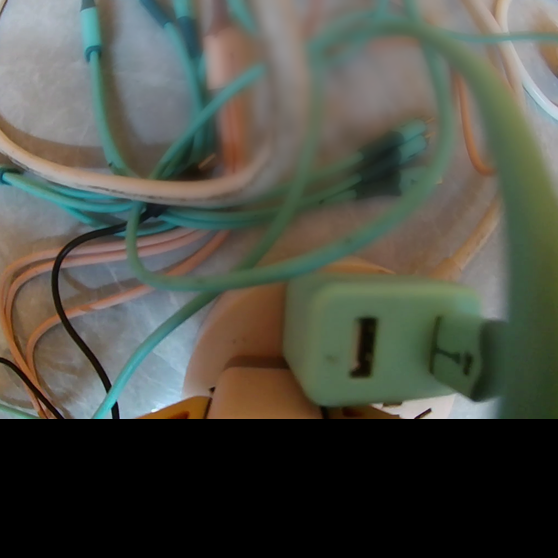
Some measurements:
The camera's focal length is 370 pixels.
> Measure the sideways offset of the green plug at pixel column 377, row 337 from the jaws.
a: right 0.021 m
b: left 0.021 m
a
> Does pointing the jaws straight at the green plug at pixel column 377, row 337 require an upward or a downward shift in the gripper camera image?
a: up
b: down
a
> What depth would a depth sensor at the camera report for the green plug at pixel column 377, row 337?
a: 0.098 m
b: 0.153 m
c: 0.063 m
c
